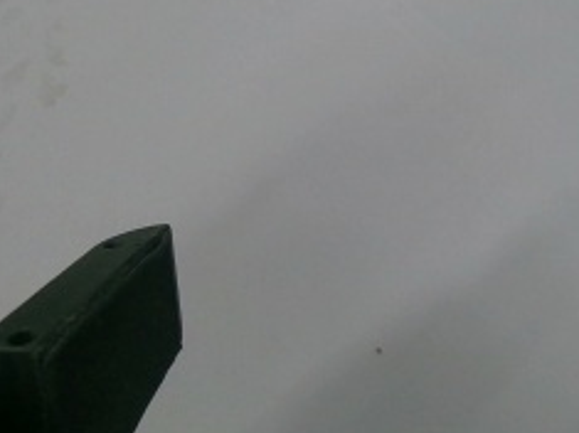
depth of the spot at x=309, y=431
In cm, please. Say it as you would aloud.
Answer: Fourteen centimetres.
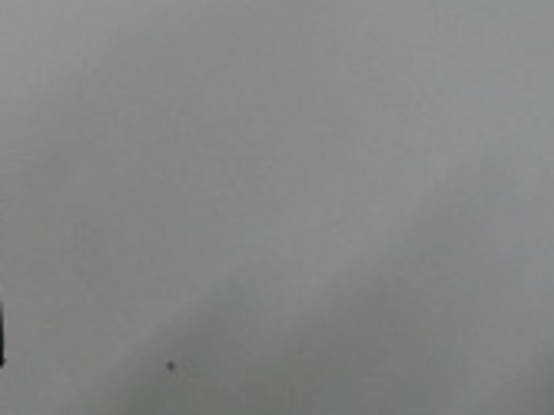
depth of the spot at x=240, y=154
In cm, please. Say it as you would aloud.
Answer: Fifteen centimetres.
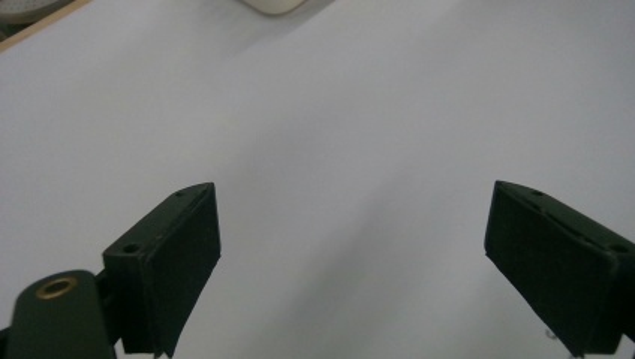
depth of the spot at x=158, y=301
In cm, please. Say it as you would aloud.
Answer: Seven centimetres.
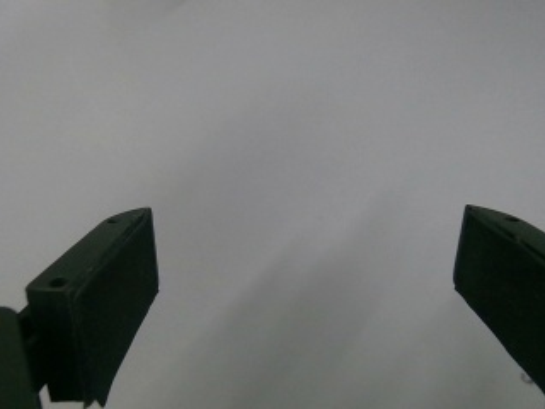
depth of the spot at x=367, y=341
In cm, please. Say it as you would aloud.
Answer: Thirteen centimetres.
